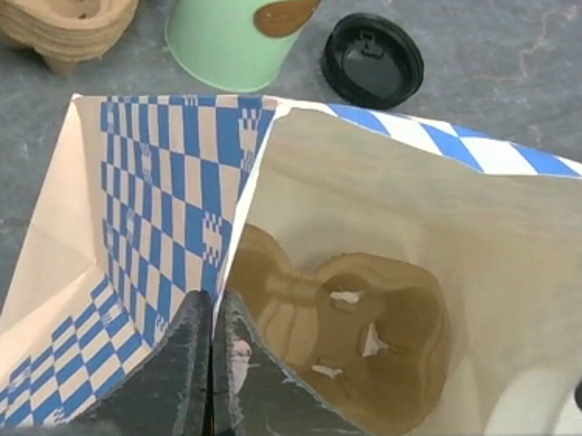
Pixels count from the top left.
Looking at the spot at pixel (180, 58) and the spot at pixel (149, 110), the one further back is the spot at pixel (180, 58).
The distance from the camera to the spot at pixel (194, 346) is 11 cm.
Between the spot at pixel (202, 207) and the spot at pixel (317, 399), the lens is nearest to the spot at pixel (317, 399).
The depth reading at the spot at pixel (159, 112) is 18 cm.
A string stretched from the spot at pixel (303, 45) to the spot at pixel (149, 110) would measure 46 cm.
